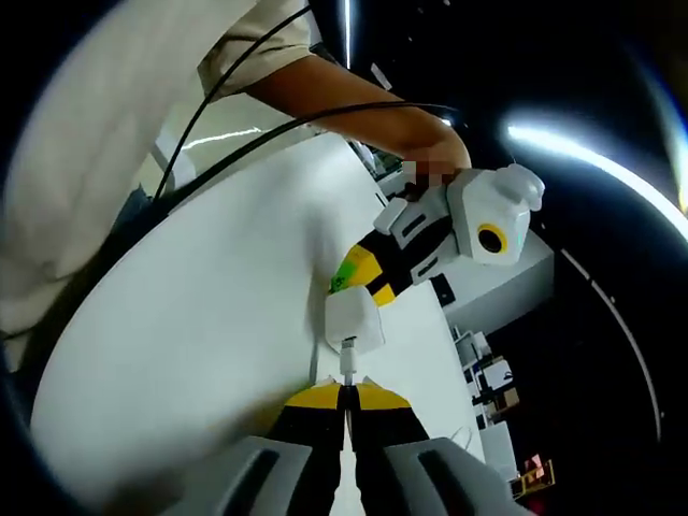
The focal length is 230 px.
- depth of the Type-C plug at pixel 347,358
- roughly 12.6 centimetres
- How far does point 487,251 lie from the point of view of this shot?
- roughly 15.6 centimetres
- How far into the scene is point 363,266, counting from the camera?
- roughly 16.2 centimetres
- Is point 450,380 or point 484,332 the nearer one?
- point 450,380
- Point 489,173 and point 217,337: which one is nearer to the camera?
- point 217,337
